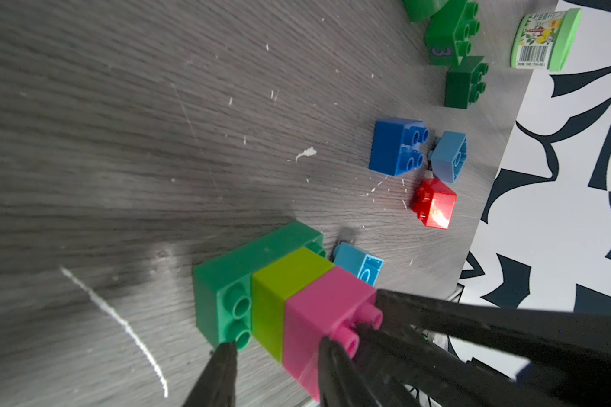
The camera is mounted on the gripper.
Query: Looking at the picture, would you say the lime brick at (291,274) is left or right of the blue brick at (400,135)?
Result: Left
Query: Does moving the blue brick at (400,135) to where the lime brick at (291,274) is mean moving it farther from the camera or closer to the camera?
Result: Closer
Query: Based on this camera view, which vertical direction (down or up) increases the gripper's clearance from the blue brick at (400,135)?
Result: Down
